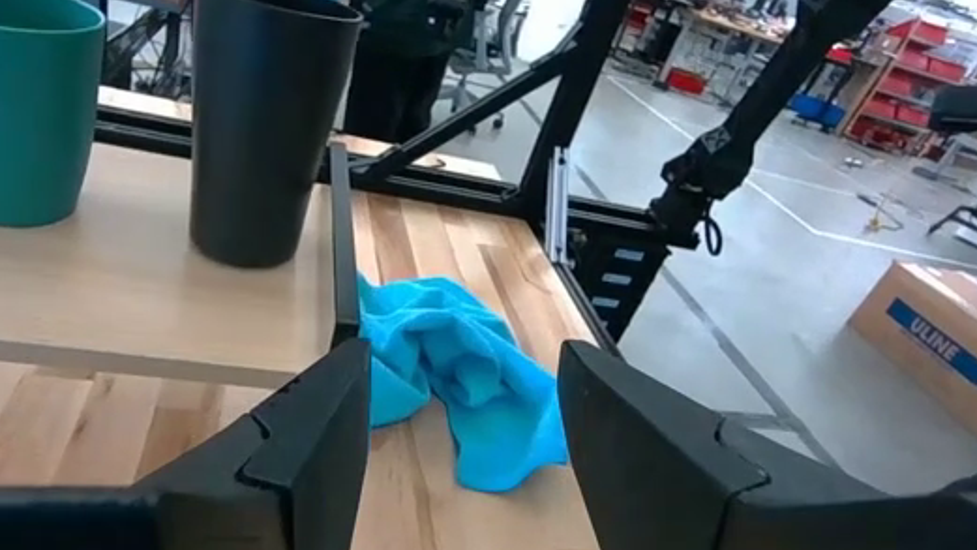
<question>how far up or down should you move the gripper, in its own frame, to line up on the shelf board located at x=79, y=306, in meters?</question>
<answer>0.05 m down</answer>
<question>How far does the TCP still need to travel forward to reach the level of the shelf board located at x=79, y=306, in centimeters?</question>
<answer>15 cm</answer>
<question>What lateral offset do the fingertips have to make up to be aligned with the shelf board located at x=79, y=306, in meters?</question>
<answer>0.16 m to the left</answer>
